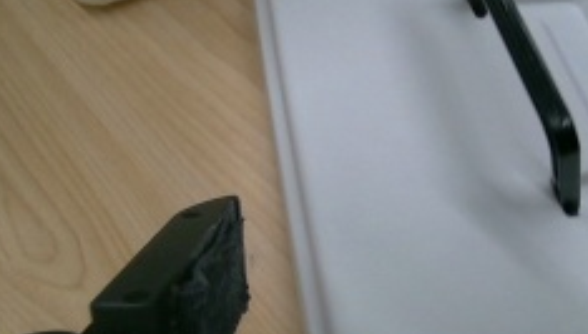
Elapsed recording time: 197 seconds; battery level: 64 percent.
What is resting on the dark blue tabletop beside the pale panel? The surface is light brown wood grain, not dark blue.
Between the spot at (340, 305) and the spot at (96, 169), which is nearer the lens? the spot at (340, 305)
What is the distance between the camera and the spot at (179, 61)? 9.5 inches
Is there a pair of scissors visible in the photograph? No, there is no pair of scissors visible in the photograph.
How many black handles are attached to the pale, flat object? There is one black handle attached to it.
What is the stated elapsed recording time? The stated elapsed recording time is 197 seconds.
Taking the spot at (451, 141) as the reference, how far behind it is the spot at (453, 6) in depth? 1.5 inches
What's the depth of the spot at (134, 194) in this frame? 8.1 inches
